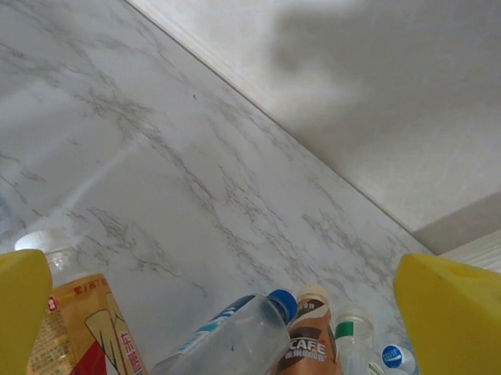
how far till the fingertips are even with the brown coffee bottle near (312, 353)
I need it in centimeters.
10.8 cm
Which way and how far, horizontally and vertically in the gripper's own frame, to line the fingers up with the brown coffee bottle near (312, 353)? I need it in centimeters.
right by 7.8 cm, down by 21.6 cm
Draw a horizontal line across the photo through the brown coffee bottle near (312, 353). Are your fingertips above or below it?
above
